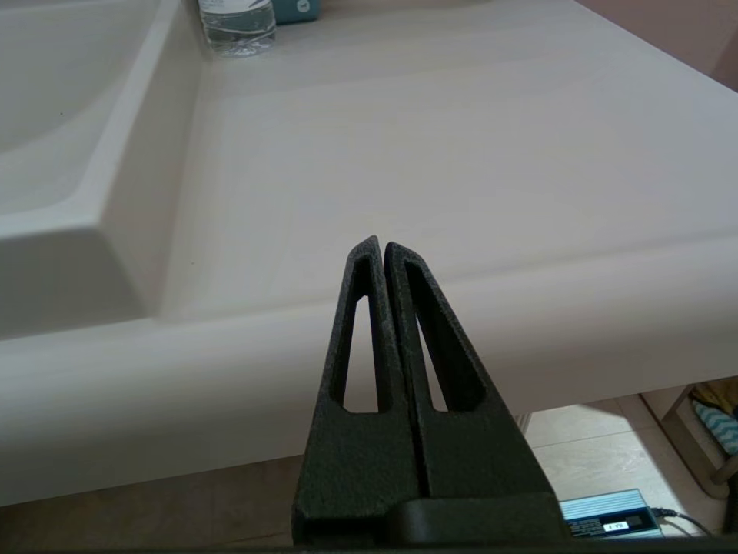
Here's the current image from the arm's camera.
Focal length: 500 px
Under 3 centimeters from the camera, the surface at (344, 468)? Yes or no?
Answer:
no
Depth ordering question: the surface at (619, 487) in front of the surface at (218, 311) relative to the camera? Yes or no?
Answer:
no
Compute the depth of the surface at (585, 39) in camera coordinates. Roughly is fine.
Answer:
Roughly 41 centimeters from the viewpoint.
